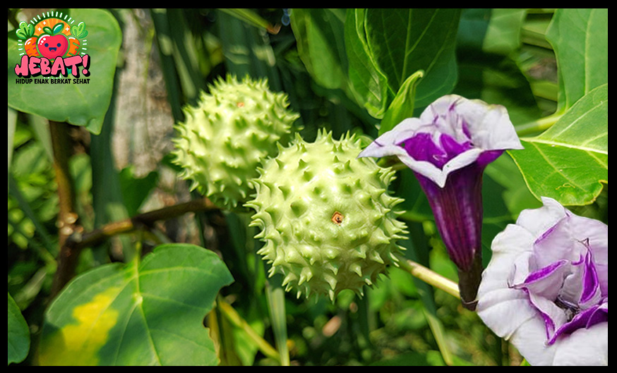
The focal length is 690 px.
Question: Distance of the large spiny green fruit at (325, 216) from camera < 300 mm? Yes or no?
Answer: Yes

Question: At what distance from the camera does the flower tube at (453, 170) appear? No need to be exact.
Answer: 207 mm

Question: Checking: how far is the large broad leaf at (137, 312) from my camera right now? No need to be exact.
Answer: 237 mm

